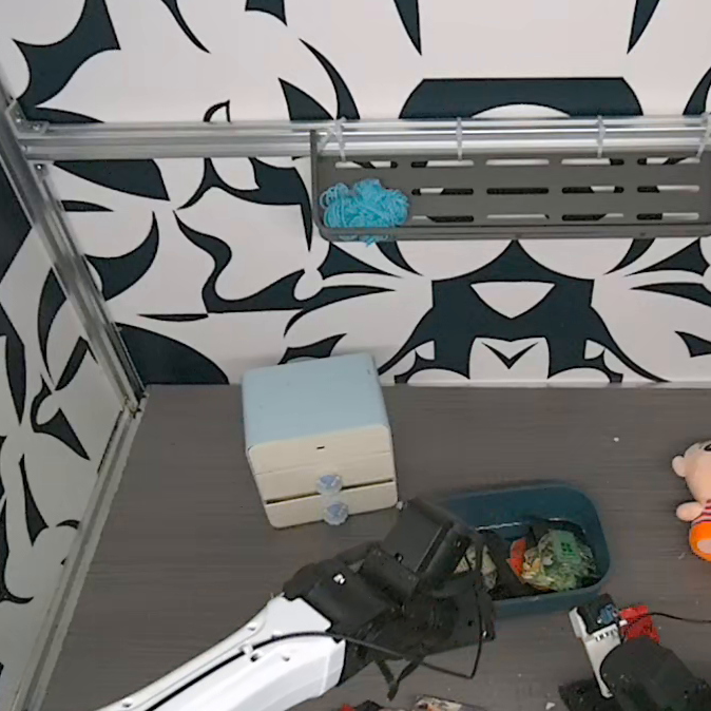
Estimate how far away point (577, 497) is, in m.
1.020
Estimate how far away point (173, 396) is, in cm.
123.5
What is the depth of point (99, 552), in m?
1.049
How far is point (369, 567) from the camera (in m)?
0.636
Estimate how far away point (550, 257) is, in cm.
109.8
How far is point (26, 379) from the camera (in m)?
1.002
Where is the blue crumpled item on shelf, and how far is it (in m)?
(365, 206), 0.920 m
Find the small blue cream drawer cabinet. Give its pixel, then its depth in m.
(315, 429), 0.967 m
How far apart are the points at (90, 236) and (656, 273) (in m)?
0.765
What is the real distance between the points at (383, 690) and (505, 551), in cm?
38.2
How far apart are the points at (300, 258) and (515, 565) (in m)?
0.510
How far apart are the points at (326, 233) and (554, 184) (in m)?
0.275
